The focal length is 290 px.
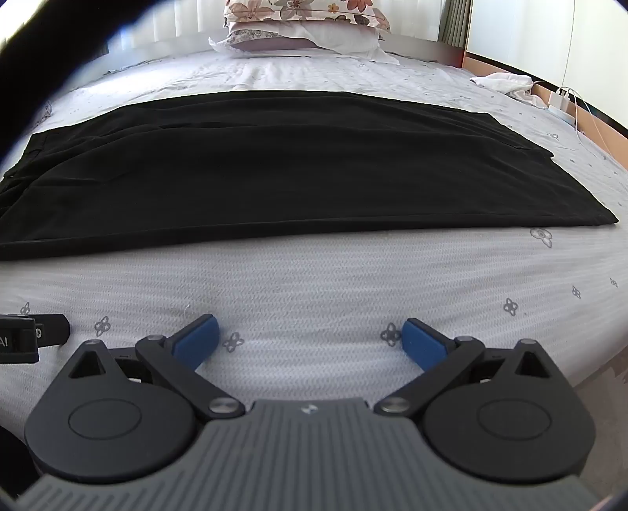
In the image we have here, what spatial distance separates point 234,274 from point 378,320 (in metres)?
0.090

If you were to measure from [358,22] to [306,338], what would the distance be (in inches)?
51.16

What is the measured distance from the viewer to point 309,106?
0.407m

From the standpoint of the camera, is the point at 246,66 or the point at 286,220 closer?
the point at 286,220

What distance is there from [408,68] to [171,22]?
1.315 metres

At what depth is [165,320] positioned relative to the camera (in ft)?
0.493

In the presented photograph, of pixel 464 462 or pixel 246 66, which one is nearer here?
pixel 464 462

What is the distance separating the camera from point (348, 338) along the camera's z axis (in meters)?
0.149

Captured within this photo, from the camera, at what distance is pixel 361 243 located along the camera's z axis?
19.7 cm

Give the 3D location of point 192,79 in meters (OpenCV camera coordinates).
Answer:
(-0.327, -0.467, 0.671)

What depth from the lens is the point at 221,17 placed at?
1.198m

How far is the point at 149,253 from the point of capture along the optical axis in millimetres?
183

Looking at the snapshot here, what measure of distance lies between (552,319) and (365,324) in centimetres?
14.5

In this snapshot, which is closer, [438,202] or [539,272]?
[539,272]

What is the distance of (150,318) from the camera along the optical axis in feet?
0.492

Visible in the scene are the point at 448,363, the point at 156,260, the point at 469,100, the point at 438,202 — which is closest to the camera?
the point at 448,363

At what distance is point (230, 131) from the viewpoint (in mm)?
284

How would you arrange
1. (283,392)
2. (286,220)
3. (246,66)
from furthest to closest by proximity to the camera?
(246,66)
(286,220)
(283,392)

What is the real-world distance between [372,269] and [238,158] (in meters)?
0.162

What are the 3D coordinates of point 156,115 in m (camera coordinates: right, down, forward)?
(-0.245, -0.211, 0.387)

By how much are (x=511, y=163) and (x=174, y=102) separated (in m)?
0.546

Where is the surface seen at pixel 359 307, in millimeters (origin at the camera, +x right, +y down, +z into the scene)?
(27, 33, 162)

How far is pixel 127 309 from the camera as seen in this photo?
15.2 cm
